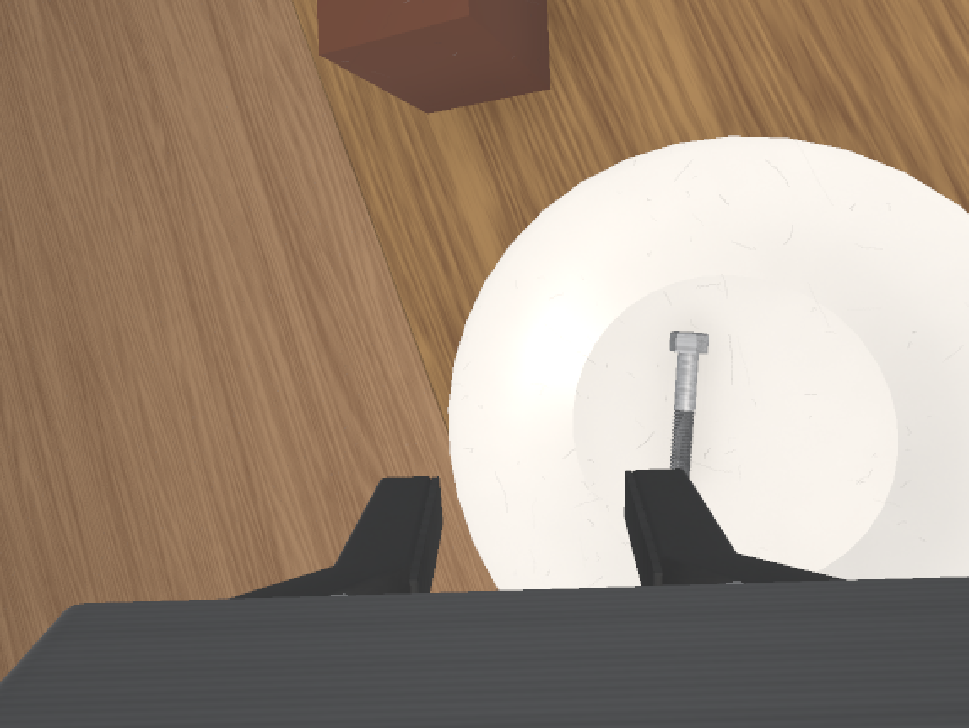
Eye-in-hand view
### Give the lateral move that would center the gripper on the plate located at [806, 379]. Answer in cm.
7.5 cm right.

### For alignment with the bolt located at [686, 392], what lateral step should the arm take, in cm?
Around 4.4 cm right.

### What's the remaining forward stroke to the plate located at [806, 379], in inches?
2.7 in ahead.

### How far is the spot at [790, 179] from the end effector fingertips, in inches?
4.3 in.

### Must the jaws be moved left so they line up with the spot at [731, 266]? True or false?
False

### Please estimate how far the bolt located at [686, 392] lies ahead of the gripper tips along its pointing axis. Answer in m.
That'd be 0.072 m.

